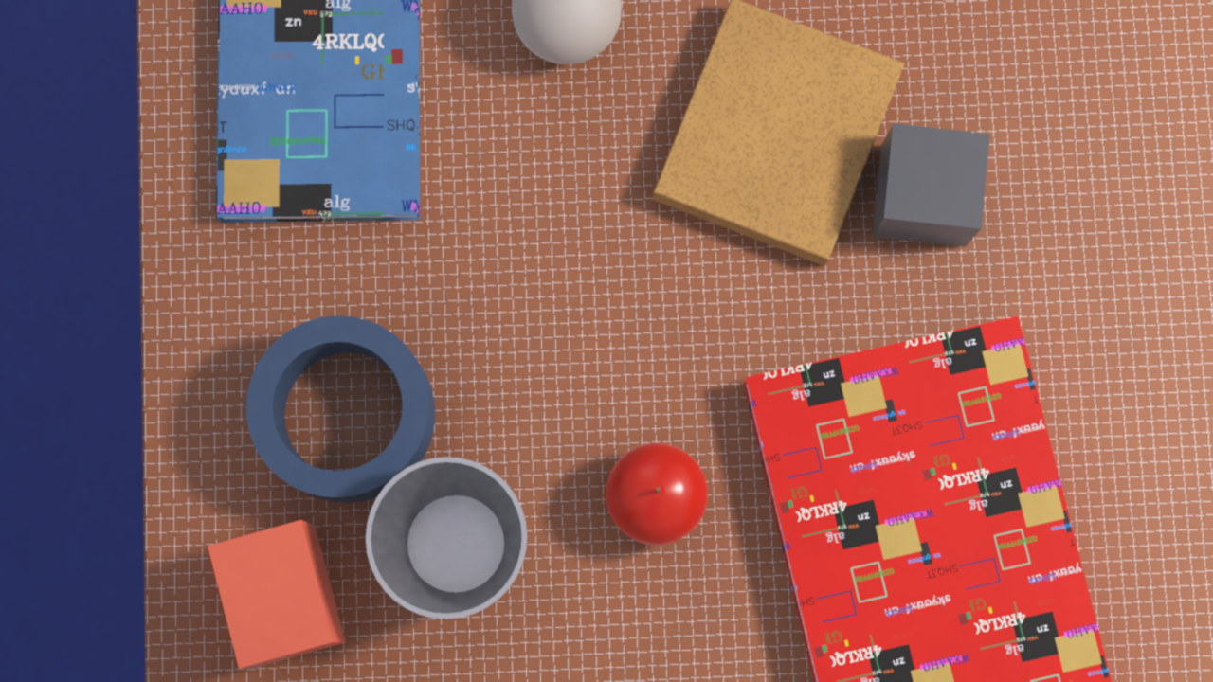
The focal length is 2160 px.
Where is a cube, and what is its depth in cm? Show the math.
Position in the image: (931, 185)
Endpoints: (925, 242), (937, 128)
Span in pixels = √((937 - 925)² + (242 - 128)²) = 115 px
Physical span ≈ 7.1 cm
Depth = focal length · physical span / span in pixels = 2160 · 7.1 / 115 = 133.4 cm
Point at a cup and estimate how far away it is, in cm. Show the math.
Position in the image: (446, 537)
Endpoints: (389, 594), (504, 480)
Span in pixels = √((504 - 389)² + (594 - 480)²) = 162 px
Physical span ≈ 9.2 cm
Depth = focal length · physical span / span in pixels = 2160 · 9.2 / 162 = 122.7 cm
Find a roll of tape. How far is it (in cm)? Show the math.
Position in the image: (302, 355)
Endpoints: (267, 466), (409, 351)
Span in pixels = √((409 - 267)² + (466 - 351)²) = 183 px
Physical span ≈ 10.6 cm
Depth = focal length · physical span / span in pixels = 2160 · 10.6 / 183 = 125.1 cm
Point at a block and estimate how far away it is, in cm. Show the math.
Position in the image: (276, 594)
Endpoints: (260, 531), (292, 657)
Span in pixels = √((292 - 260)² + (657 - 531)²) = 130 px
Physical span ≈ 7.4 cm
Depth = focal length · physical span / span in pixels = 2160 · 7.4 / 130 = 123.0 cm
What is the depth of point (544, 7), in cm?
128.2
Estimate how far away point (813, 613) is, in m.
1.266
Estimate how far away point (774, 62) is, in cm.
131.8
